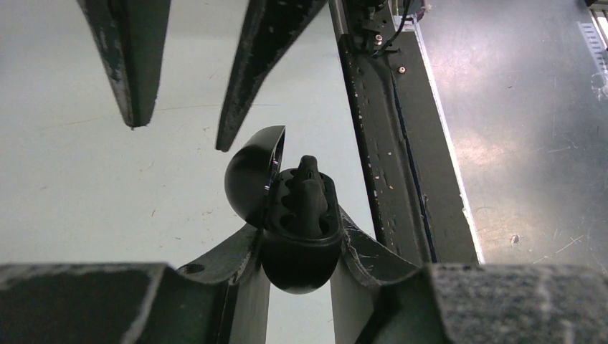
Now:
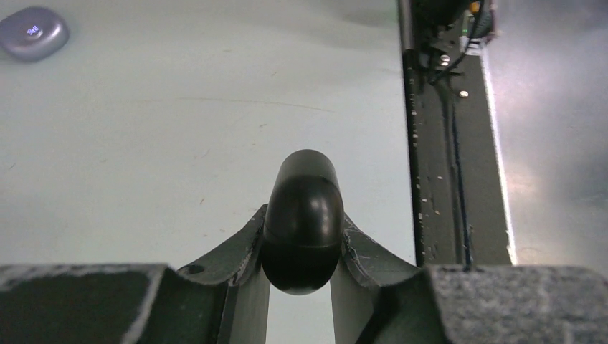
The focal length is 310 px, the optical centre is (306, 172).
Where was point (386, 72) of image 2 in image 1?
[324, 59]
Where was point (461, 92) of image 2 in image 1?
[399, 69]
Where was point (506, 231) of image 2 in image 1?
[460, 195]
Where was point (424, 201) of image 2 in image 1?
[376, 178]
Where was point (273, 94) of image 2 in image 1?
[213, 96]
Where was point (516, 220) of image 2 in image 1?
[468, 183]
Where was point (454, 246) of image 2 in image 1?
[412, 217]
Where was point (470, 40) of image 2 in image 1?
[404, 17]
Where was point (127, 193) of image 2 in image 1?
[73, 217]
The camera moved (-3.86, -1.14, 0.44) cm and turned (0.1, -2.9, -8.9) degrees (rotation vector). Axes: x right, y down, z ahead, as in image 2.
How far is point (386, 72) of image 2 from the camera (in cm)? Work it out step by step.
In image 1: (324, 59)
Lens distortion: small
Corrected for the turn = (324, 59) rotated by (-0.1, 2.9, 8.9) degrees = (357, 64)
Disparity in x = 357 - 386 = -29 px
Pixels from centre = 357 - 306 = 51 px
Depth = (focal length · move right - pixels from centre · move ahead) / disparity = (310 · (-3.86) - 51 · 0.44) / (-29) = (-1196.6 - 22.44) / (-29) = -1219.04 / (-29) = 42.0 cm
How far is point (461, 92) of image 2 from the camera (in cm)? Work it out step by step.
In image 1: (399, 69)
Lens distortion: small
Corrected for the turn = (399, 69) rotated by (-0.1, 2.9, 8.9) degrees = (431, 85)
Disparity in x = 431 - 461 = -30 px
Pixels from centre = 431 - 306 = 125 px
Depth = (focal length · move right - pixels from centre · move ahead) / disparity = (310 · (-3.86) - 125 · 0.44) / (-30) = (-1196.6 - 55) / (-30) = -1251.6 / (-30) = 41.7 cm
